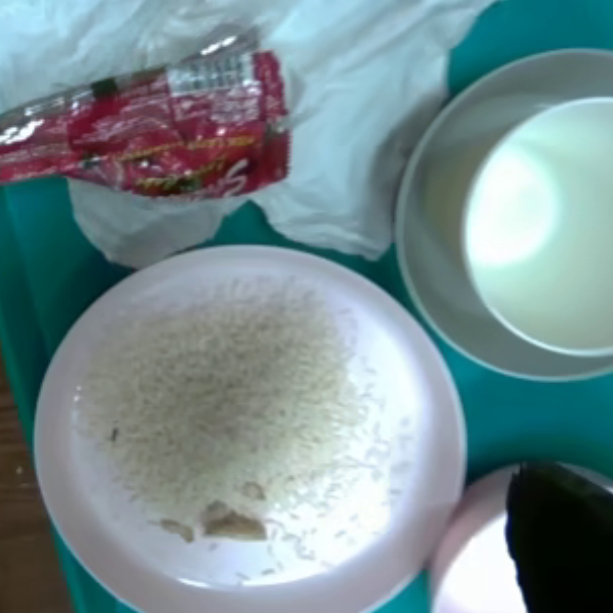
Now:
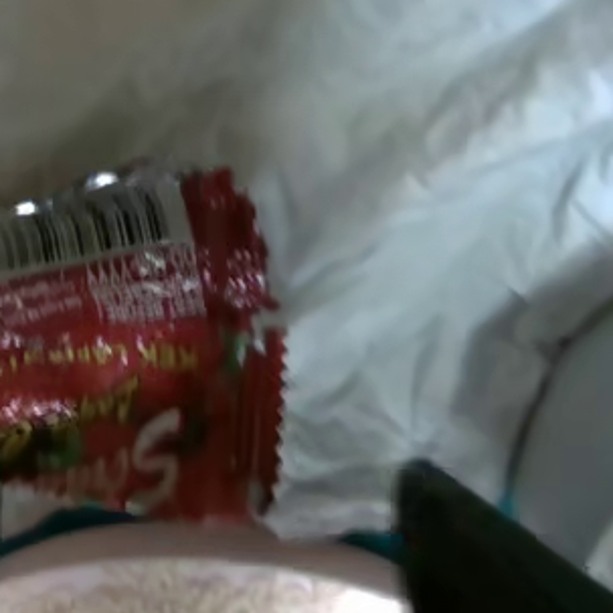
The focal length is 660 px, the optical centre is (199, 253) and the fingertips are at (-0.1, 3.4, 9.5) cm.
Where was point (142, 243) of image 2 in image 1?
[234, 83]
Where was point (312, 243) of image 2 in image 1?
[302, 93]
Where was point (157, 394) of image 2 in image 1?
[236, 156]
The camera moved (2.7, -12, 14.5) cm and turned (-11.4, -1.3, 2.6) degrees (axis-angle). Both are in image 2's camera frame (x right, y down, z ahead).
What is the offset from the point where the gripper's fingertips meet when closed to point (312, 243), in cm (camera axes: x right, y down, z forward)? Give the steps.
Same point in image 1: (302, 93)
Lens distortion: small
With the camera's turn undone = (302, 93) rotated by (11.4, 1.3, -2.6) degrees = (315, -61)
Parallax in y = -61 - 243 = -304 px
Pixels from centre = -61 - 253 = -314 px
Depth = (focal length · move down - pixels from centre · move ahead) / parallax = (660 · (-12) - (-314) · 14.5) / (-304) = (-7920 - (-4553)) / (-304) = -3367 / (-304) = 11.1 cm
Right of the camera = (x - centre x) · depth / focal length = (312 - 199) · 11.1 / 660 = 1.9 cm
Down from the camera = (y - centre y) · depth / focal length = (243 - 253) · 11.1 / 660 = -0.2 cm
From the fingertips = (right, down, depth) - fingertips = (1.9, -0.2, 11.1) - (-0.1, 3.4, 9.5) = (2.0, -3.6, 1.6) cm
Between the fingers? no
